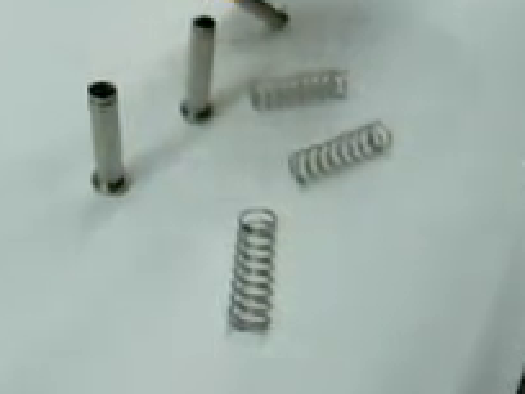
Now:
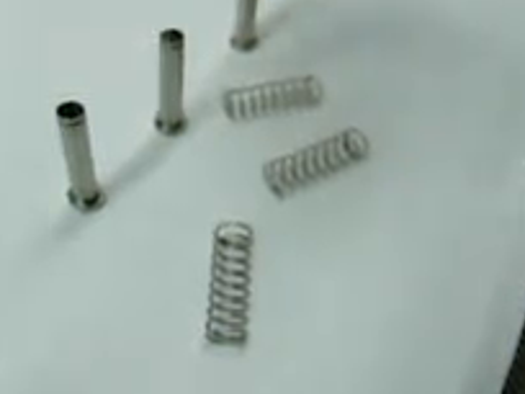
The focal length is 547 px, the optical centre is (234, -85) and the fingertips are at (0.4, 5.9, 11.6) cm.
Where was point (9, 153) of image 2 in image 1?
[31, 137]
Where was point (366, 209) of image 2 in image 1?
[390, 202]
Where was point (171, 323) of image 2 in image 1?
[193, 311]
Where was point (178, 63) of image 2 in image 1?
[208, 50]
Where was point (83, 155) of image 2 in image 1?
[112, 138]
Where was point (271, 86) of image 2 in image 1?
[298, 78]
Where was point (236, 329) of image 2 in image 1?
[260, 316]
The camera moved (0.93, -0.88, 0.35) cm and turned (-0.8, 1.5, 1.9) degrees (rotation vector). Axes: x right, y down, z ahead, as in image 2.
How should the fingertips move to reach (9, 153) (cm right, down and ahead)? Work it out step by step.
In image 1: (31, 137)
Lens distortion: too large to triangulate
Estimated depth ≈ 23.4 cm
Right of the camera ≈ -11.1 cm
Down from the camera ≈ 11.6 cm
Offset = (right, down, depth) - fingertips = (-11.1, 11.6, 23.4) - (0.4, 5.9, 11.6) = (-11.5, 5.7, 11.8) cm
Would closing now pinch that exact spot? no
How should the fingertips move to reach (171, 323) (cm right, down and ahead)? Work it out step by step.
In image 1: (193, 311)
Lens distortion: too large to triangulate
Estimated depth ≈ 16.6 cm
Right of the camera ≈ -2.4 cm
Down from the camera ≈ 15.6 cm
Offset = (right, down, depth) - fingertips = (-2.4, 15.6, 16.6) - (0.4, 5.9, 11.6) = (-2.8, 9.7, 5.0) cm
Would closing now pinch that exact spot? no
